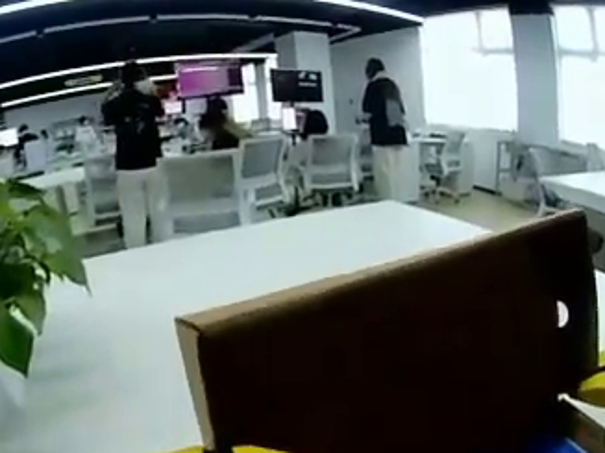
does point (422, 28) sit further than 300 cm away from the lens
Yes

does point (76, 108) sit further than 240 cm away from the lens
Yes

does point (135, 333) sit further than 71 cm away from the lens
No

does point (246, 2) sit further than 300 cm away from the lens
Yes

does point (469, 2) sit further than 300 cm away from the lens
Yes

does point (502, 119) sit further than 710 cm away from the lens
No

